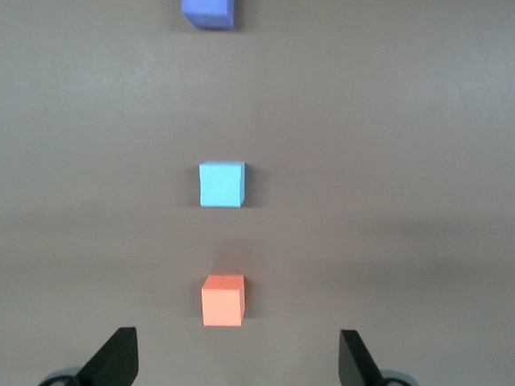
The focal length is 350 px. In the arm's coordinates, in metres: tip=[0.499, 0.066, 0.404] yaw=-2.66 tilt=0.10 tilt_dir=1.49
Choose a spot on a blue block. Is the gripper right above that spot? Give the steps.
Blue block: pixel (221, 178)
Where the gripper would land: (268, 198)
Error right in the picture ≈ -0.065 m
Error up in the picture ≈ 0.041 m
Picture right, in the arm's axes = (cos(yaw), sin(yaw)) = (cos(-2.66), sin(-2.66)) = (-0.886, -0.463)
Picture up, in the arm's axes = (-sin(yaw), cos(yaw)) = (0.463, -0.886)
Move = error right × picture right + error up × picture up = -0.065 × (-0.886, -0.463) + 0.041 × (0.463, -0.886) = (0.077, -0.006) m
Target = tip + move = (0.499, 0.066) + (0.077, -0.006) = (0.576, 0.060) m
Distance to move = √(0.077² + (-0.006)²) = 0.077 m
Lined up (within 0.02 m)? 0.077 ≥ 0.02, so no
